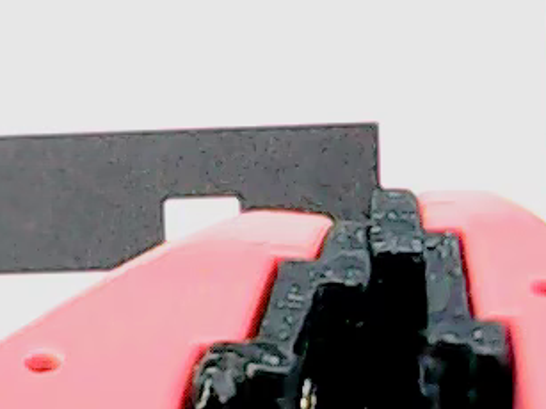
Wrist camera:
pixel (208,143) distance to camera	74 millimetres
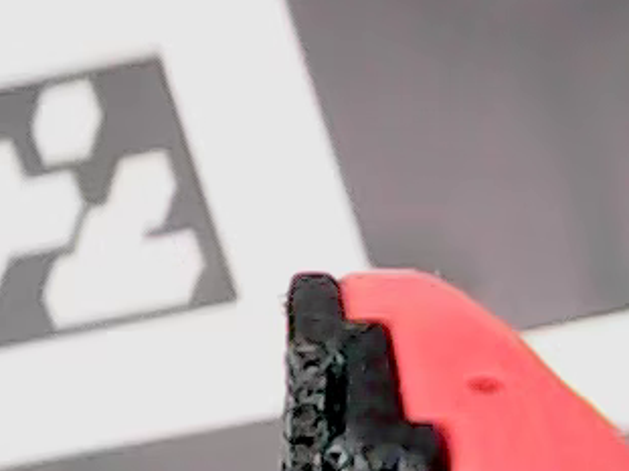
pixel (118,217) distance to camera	159 millimetres
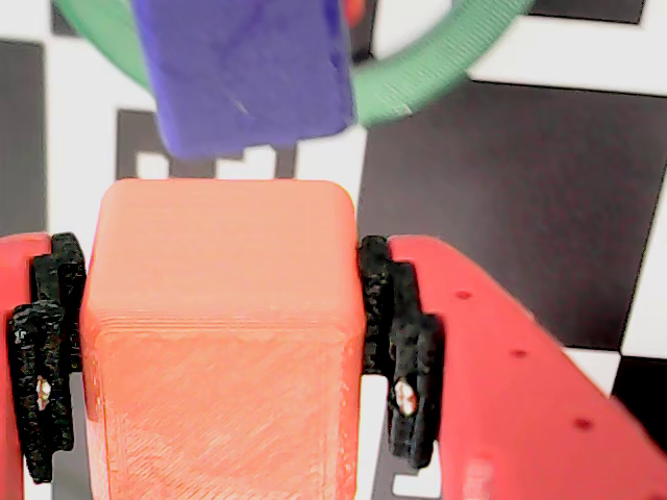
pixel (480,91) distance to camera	137 millimetres
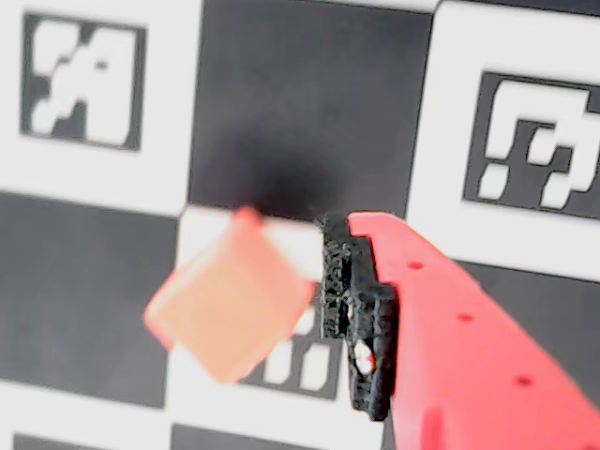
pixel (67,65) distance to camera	190 millimetres
